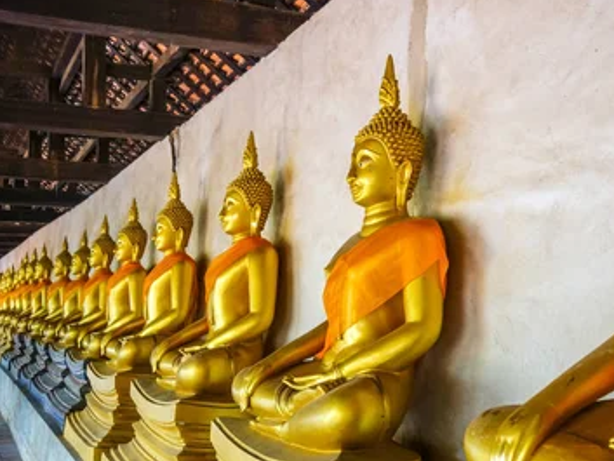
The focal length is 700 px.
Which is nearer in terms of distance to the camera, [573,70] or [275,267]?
[573,70]

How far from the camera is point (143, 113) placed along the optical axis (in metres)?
5.25

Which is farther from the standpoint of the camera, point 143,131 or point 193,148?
point 143,131

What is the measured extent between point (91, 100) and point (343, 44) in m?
3.50

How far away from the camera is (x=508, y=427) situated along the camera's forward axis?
3.60ft

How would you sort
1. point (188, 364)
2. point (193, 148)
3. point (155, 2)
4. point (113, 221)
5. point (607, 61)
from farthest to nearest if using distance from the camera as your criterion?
point (113, 221), point (193, 148), point (155, 2), point (188, 364), point (607, 61)

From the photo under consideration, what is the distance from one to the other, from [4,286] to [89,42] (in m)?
8.41

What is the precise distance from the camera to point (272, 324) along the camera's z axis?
2.93 meters

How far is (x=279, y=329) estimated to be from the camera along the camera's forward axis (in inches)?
115

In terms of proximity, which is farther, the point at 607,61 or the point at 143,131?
the point at 143,131

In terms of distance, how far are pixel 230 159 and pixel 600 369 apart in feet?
8.92

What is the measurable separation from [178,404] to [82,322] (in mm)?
2771

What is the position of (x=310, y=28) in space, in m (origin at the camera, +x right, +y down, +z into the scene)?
(0.01, -0.83, 2.92)

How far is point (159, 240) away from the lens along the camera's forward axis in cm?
375

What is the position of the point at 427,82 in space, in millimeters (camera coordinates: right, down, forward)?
(364, -447, 2145)

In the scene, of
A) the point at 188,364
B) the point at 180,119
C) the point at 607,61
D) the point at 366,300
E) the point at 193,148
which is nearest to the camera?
the point at 607,61

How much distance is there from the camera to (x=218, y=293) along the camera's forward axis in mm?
2765

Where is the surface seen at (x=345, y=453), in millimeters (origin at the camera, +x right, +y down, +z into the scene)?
(89, 519, 1603)

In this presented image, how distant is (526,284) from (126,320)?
2.86 metres

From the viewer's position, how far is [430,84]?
2.13 m

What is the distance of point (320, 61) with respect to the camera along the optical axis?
110 inches

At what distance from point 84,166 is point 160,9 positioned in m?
3.96

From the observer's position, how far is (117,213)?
252 inches
